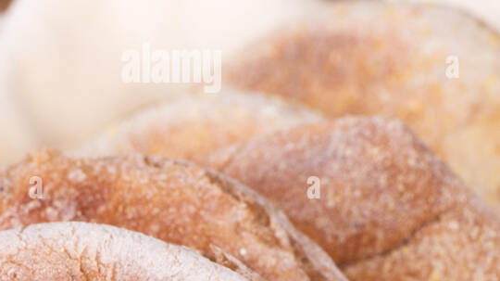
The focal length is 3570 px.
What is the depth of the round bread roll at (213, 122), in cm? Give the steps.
Endpoints: (86, 156), (297, 104)
True size ≈ 3.6 cm
Size in the image = sqrt((297 - 86)^2 + (156 - 104)^2) = 217 px
Depth = focal length * true size / size in the image = 3570 * 3.6 / 217 = 59.2 cm
